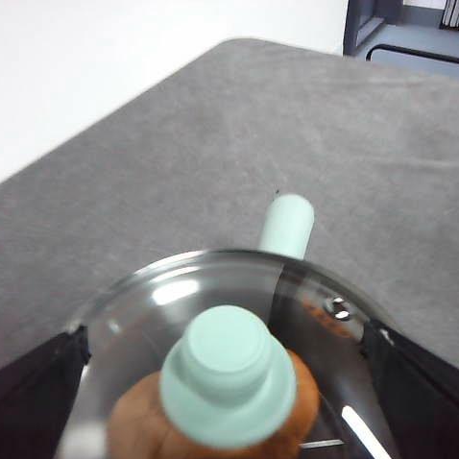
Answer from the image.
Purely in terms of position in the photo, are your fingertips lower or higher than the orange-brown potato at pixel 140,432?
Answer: In the photo, the fingertips appear higher than the orange-brown potato at pixel 140,432.
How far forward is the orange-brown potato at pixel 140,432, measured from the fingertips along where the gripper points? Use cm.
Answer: Around 2.5 centimetres to go.
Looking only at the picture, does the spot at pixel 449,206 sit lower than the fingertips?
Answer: No.
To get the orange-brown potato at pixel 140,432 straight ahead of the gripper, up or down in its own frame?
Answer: It's down.
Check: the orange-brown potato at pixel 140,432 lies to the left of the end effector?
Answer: yes
